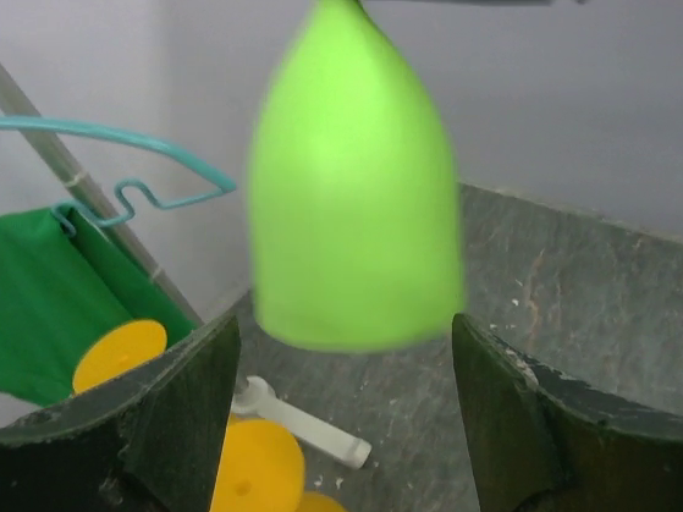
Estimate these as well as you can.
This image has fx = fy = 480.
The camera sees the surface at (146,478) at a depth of 81 millimeters.
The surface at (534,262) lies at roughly 658 millimeters from the camera.
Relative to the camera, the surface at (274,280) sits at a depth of 163 millimeters.
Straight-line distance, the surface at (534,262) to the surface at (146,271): 498 millimeters.
